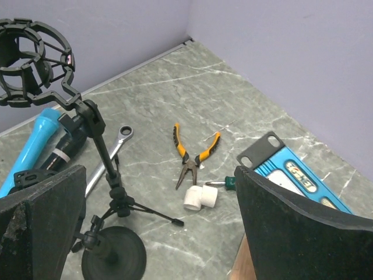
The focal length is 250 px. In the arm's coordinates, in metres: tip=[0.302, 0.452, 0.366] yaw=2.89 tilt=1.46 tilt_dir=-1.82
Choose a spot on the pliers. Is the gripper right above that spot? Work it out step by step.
Pliers: pixel (191, 163)
Going straight down, the gripper lands at: (161, 262)
Error right in the picture ≈ 0.057 m
Error up in the picture ≈ 0.186 m
Picture right, in the arm's axes = (cos(yaw), sin(yaw)) = (cos(2.89), sin(2.89)) = (-0.969, 0.249)
Picture up, in the arm's axes = (-sin(yaw), cos(yaw)) = (-0.249, -0.969)
Move = error right × picture right + error up × picture up = 0.057 × (-0.969, 0.249) + 0.186 × (-0.249, -0.969) = (-0.102, -0.166) m
Goal = tip + move = (0.302, 0.452) + (-0.102, -0.166) = (0.200, 0.286) m
Distance to move = √((-0.102)² + (-0.166)²) = 0.195 m
Lined up (within 0.02 m)? 0.195 ≥ 0.02, so no
